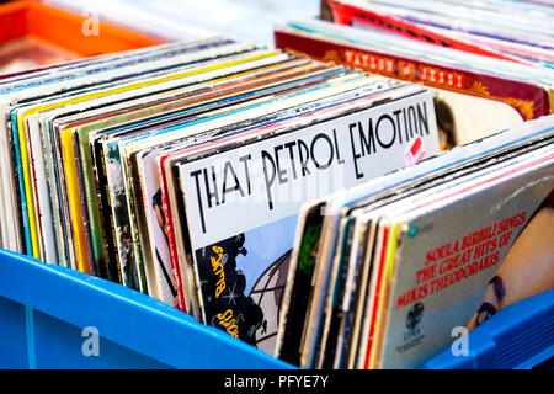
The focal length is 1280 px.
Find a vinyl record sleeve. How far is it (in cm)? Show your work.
Location: (250, 206)
Endpoints: (191, 243), (415, 95)
Span in pixels = √((415 - 191)² + (243 - 95)²) = 268 px
Real span ≈ 28.5 cm
Depth = focal length × real span / span in pixels = 1280 × 28.5 / 268 = 136.1 cm
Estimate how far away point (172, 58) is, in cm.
169.7
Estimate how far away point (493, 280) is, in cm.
132.3
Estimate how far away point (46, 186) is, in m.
1.48
